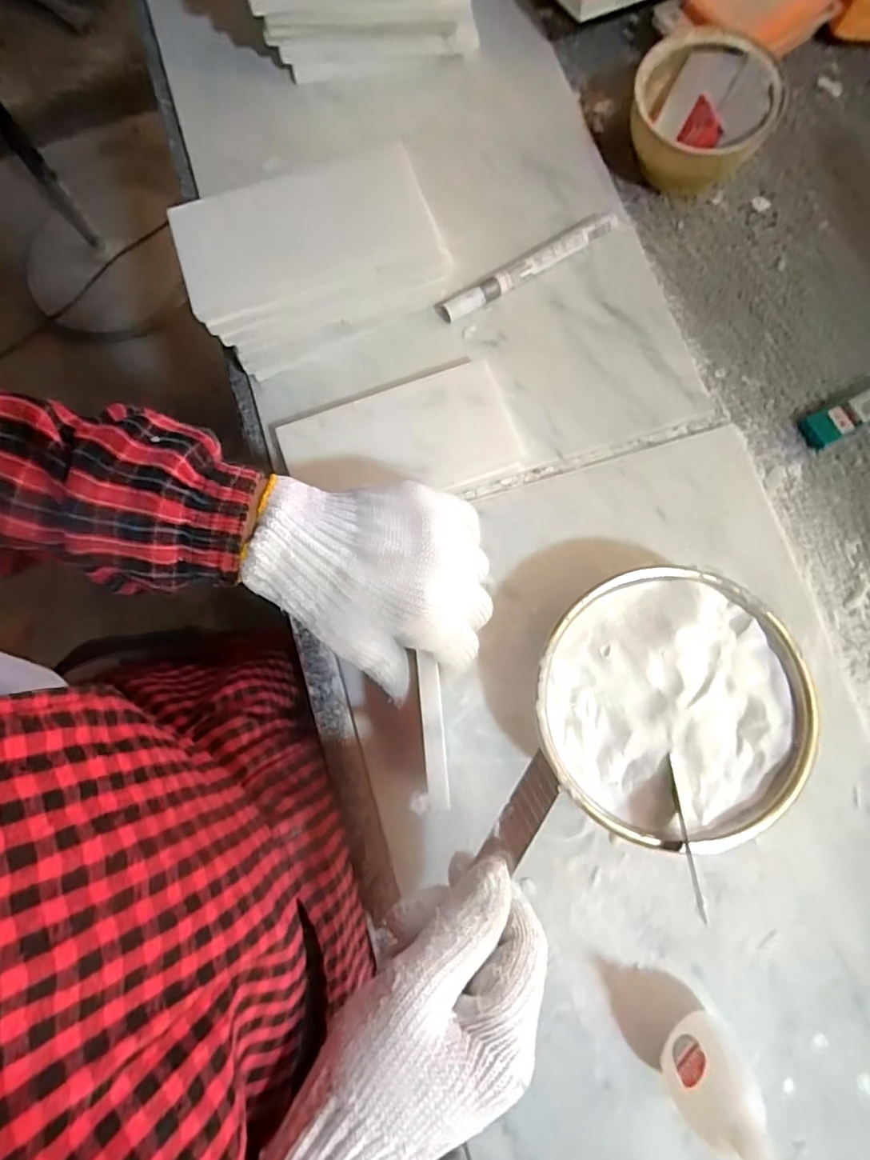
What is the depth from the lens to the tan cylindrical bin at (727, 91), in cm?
41.5
